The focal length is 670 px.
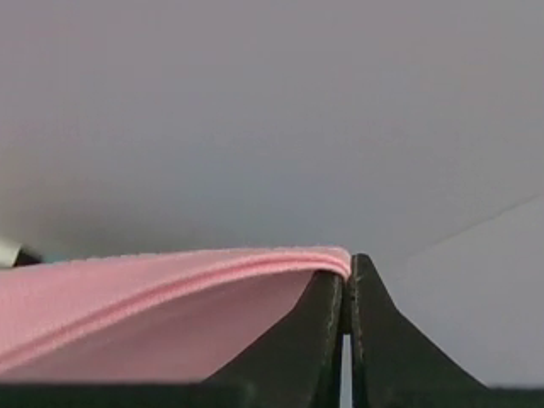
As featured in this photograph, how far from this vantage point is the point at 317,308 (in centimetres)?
10.9

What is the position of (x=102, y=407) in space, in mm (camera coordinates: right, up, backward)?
(-8, -10, -35)

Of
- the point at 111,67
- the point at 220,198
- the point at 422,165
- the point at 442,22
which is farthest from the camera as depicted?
the point at 220,198

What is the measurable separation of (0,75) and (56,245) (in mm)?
202

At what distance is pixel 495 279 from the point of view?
498 mm

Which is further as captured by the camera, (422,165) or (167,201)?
(167,201)

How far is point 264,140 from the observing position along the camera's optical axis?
0.46 meters

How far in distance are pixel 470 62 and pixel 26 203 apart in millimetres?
345

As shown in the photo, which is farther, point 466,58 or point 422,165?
point 422,165

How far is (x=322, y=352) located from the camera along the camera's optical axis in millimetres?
90

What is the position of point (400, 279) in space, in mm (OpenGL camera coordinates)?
(112, -66, -577)

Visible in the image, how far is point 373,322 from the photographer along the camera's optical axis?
101mm

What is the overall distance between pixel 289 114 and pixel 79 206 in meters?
0.20

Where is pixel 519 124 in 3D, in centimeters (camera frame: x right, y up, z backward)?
(16.4, 5.3, -42.7)

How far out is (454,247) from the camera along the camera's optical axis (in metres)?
0.54

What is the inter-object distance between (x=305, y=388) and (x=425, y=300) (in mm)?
489

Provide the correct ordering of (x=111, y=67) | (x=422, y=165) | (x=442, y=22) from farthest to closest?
(x=422, y=165), (x=111, y=67), (x=442, y=22)

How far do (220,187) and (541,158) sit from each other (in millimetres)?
234

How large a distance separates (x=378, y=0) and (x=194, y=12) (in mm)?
100

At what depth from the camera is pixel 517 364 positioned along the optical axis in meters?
0.46

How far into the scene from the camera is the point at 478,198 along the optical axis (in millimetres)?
498

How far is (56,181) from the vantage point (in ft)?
1.66
